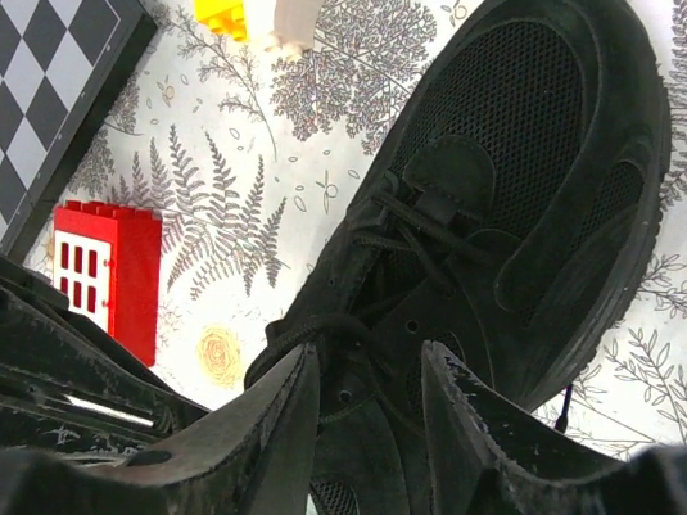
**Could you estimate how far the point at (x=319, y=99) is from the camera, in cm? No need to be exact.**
About 28 centimeters.

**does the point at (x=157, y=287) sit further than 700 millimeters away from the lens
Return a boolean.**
False

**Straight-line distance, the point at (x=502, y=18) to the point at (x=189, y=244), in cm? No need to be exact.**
About 23 centimeters.

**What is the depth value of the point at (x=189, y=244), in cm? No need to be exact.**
About 34 centimeters.

